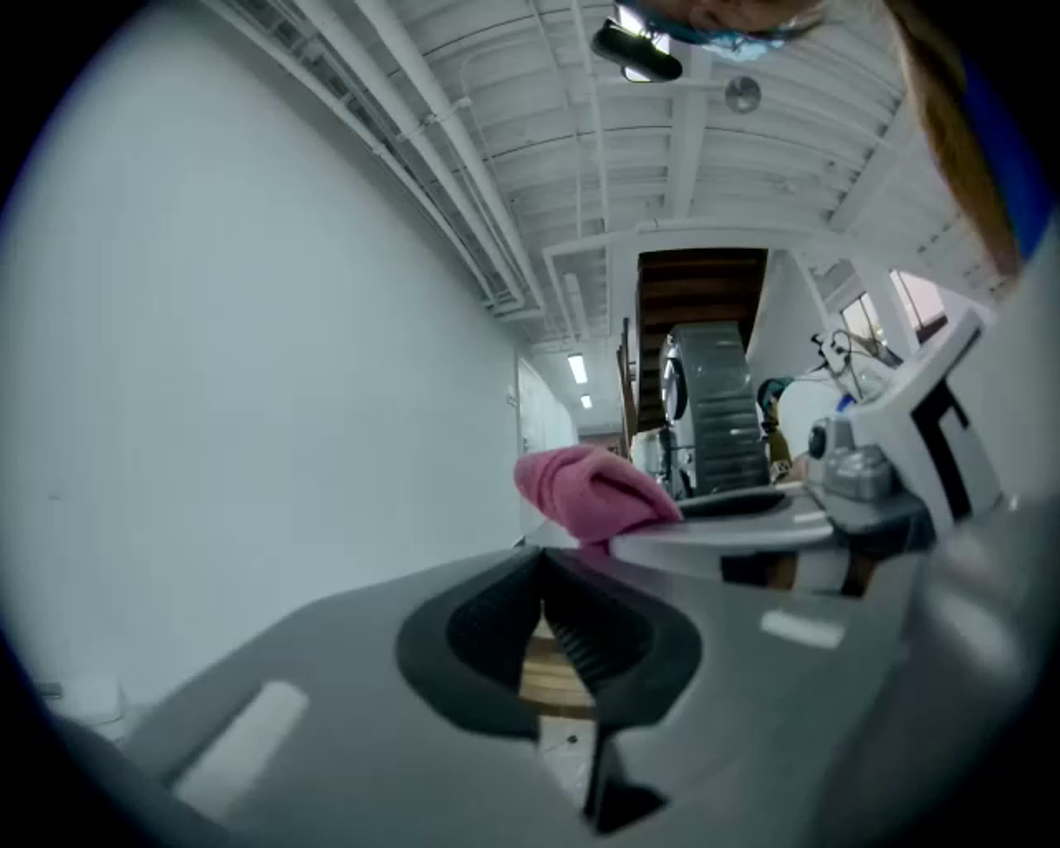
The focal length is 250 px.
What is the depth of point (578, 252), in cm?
183.2
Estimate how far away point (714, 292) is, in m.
1.735
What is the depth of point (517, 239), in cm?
135.4
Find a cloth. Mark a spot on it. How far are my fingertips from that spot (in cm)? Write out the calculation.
Where the fingertips would meet: at (551, 540), depth ≈ 11.0 cm
Cloth: at (588, 491), depth ≈ 10.2 cm
Ahead = object depth - fingertip depth = 10.2 - 11.0 = -0.8 cm
Right of the fingertips ≈ 1.5 cm
Down from the fingertips ≈ -2.6 cm
Straight-line distance = √(ahead² + right² + down²) = √((-0.8)² + 1.5² + (-2.6)²) = 3.1 cm
